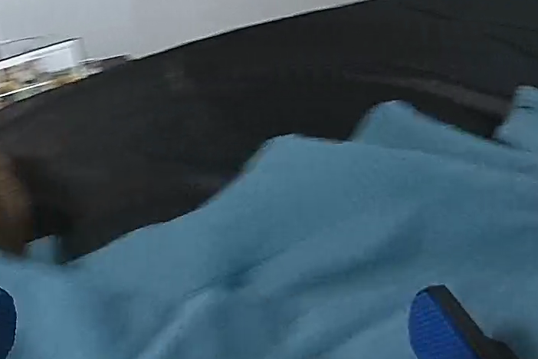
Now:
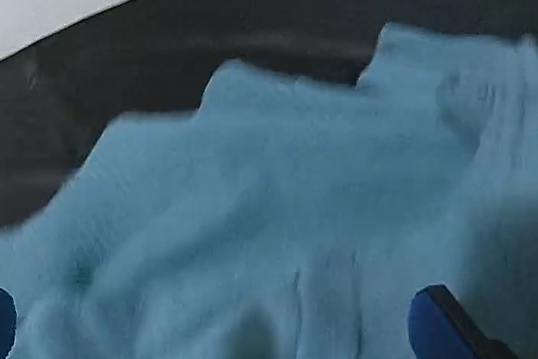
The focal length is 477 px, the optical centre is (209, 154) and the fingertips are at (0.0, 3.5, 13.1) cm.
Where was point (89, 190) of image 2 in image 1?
[248, 197]
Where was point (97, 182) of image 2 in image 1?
[257, 191]
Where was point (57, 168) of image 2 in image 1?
[210, 171]
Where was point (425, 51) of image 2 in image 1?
out of view
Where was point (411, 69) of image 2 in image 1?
out of view
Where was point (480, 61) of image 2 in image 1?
out of view
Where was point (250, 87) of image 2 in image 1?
[407, 126]
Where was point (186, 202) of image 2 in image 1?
[346, 223]
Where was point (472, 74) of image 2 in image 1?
out of view
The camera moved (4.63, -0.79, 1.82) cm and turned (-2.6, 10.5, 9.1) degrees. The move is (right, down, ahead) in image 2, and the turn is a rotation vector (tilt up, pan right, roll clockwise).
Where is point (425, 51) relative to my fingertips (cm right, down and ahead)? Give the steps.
Same point in image 1: out of view, so can't triangulate
Depth by eye ≈ 30.9 cm
Right of the camera ≈ 15.4 cm
Down from the camera ≈ -7.3 cm
From the fingertips = (right, down, depth) − fingertips = (15.4, -7.3, 30.9) − (0.0, 3.5, 13.1) = (15.4, -10.8, 17.8) cm
Would the fingertips close on that exact spot? no
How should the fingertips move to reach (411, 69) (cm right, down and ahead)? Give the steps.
Same point in image 1: out of view, so can't triangulate
Depth by eye ≈ 30.1 cm
Right of the camera ≈ 13.7 cm
Down from the camera ≈ -5.8 cm
From the fingertips = (right, down, depth) − fingertips = (13.7, -5.8, 30.1) − (0.0, 3.5, 13.1) = (13.7, -9.3, 17.0) cm
Would the fingertips close on that exact spot? no
